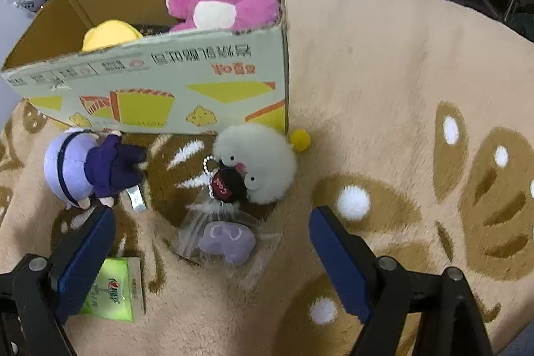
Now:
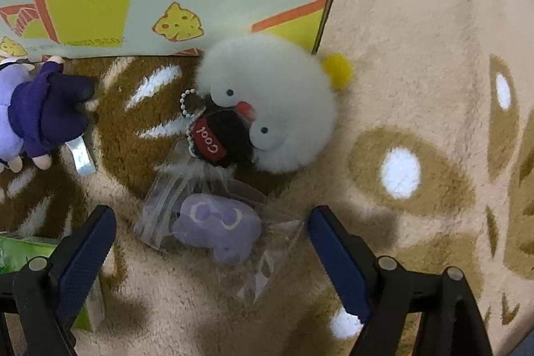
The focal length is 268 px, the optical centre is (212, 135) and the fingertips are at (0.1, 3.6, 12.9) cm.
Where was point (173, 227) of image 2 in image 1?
[198, 243]
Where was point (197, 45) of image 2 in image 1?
[213, 128]
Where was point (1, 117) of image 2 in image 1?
[78, 169]
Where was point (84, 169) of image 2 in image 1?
[138, 207]
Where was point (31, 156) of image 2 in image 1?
[98, 198]
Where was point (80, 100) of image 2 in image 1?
[135, 162]
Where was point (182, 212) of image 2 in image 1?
[204, 233]
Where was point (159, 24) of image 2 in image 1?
[190, 116]
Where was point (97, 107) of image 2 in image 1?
[147, 166]
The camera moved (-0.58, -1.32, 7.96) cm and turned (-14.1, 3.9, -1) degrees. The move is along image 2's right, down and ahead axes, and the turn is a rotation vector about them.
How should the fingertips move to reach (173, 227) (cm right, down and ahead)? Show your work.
In image 1: (198, 243)
Lens distortion: too large to triangulate
Depth by eye ≈ 12.4 cm
Right of the camera ≈ -1.9 cm
Down from the camera ≈ 4.5 cm
From the fingertips = (right, down, depth) - fingertips = (-1.9, 4.5, 12.4) - (0.1, 3.6, 12.9) = (-2.0, 0.9, -0.5) cm
Between the fingers? yes
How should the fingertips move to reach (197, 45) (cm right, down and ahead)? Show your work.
In image 1: (213, 128)
Lens distortion: too large to triangulate
Depth by eye ≈ 12.9 cm
Right of the camera ≈ -0.8 cm
Down from the camera ≈ -4.5 cm
From the fingertips = (right, down, depth) - fingertips = (-0.8, -4.5, 12.9) - (0.1, 3.6, 12.9) = (-0.9, -8.1, 0.0) cm
Between the fingers? no
